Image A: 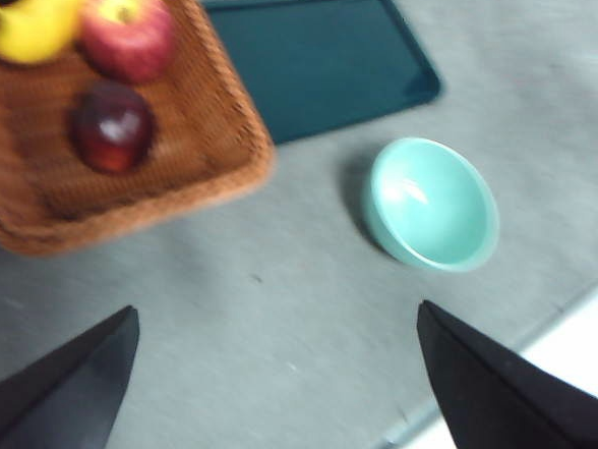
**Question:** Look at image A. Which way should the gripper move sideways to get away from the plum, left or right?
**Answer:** Right.

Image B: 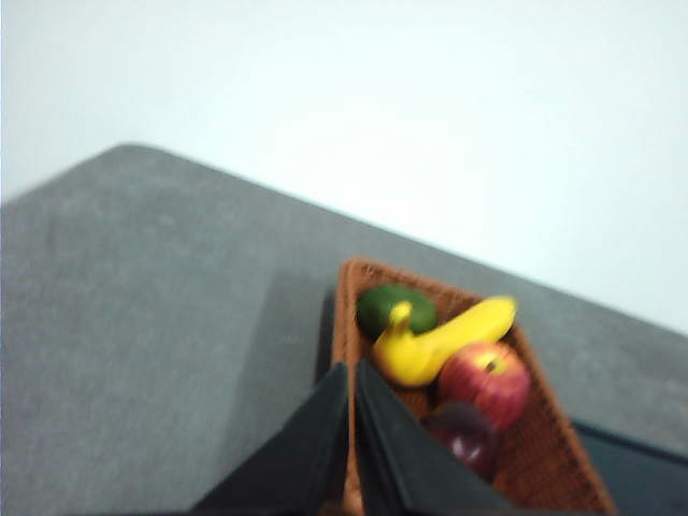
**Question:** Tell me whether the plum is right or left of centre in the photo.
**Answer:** Right.

